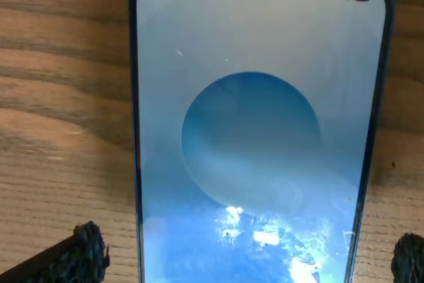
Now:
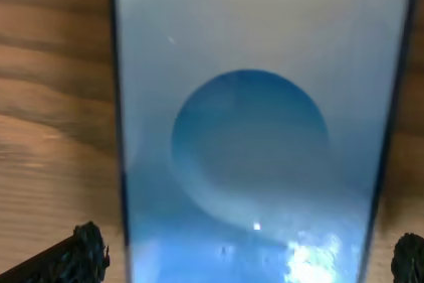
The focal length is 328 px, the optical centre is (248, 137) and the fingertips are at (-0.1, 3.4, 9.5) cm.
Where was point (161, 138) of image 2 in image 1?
[172, 133]
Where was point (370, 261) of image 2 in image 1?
[359, 245]
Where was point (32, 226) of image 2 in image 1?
[54, 214]
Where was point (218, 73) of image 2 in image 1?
[223, 75]
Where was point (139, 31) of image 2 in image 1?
[155, 39]
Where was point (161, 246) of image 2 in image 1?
[171, 231]
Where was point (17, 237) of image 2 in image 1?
[40, 224]
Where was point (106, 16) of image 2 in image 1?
[126, 25]
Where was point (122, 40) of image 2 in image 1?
[139, 46]
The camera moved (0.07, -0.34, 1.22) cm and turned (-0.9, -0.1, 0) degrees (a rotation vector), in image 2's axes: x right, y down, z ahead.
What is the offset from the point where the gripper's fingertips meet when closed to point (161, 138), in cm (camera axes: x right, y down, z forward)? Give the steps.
In image 1: (172, 133)
Lens distortion: small
Corrected for the turn = (172, 133) rotated by (0.9, 0.1, 0) degrees = (173, 128)
Shift in x = 173 - 161 = 12 px
Pixels from centre = 173 - 248 = -75 px
Depth = (focal length · move right - pixels from centre · move ahead) / shift = (328 · 0.07 - (-75) · 1.22) / 12 = (22.96 - (-91.5)) / 12 = 114.46 / 12 = 9.5 cm
Right of the camera = (x - centre x) · depth / focal length = (161 - 248) · 9.5 / 328 = -2.5 cm
Down from the camera = (y - centre y) · depth / focal length = (138 - 137) · 9.5 / 328 = 0.0 cm
From the fingertips = (right, down, depth) - fingertips = (-2.5, 0.0, 9.5) - (-0.1, 3.4, 9.5) = (-2.4, -3.4, 0.0) cm
Would the fingertips close on that exact spot? no
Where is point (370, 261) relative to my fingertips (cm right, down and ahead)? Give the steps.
In image 1: (359, 245)
Lens distortion: small
Corrected for the turn = (359, 245) rotated by (0.9, 0.1, 0) degrees = (359, 239)
Shift in y = 239 - 261 = -22 px
Pixels from centre = 239 - 137 = 102 px
Depth = (focal length · move down - pixels from centre · move ahead) / shift = (328 · (-0.34) - 102 · 1.22) / (-22) = (-111.52 - 124.44) / (-22) = -235.96 / (-22) = 10.7 cm
Right of the camera = (x - centre x) · depth / focal length = (370 - 248) · 10.7 / 328 = 4.0 cm
Down from the camera = (y - centre y) · depth / focal length = (261 - 137) · 10.7 / 328 = 4.0 cm
From the fingertips = (right, down, depth) - fingertips = (4.0, 4.0, 10.7) - (-0.1, 3.4, 9.5) = (4.1, 0.6, 1.2) cm
Would the fingertips close on that exact spot? maybe
